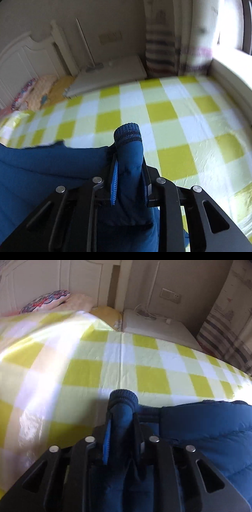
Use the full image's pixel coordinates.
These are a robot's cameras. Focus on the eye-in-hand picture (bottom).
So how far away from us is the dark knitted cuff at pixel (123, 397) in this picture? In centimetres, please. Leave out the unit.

12.1

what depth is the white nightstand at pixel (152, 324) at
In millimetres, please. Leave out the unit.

662

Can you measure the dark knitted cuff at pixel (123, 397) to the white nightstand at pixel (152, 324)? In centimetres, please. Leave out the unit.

69.0

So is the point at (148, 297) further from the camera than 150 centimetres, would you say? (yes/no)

No

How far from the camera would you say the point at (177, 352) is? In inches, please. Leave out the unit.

10.0

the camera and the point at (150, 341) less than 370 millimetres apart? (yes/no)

Yes

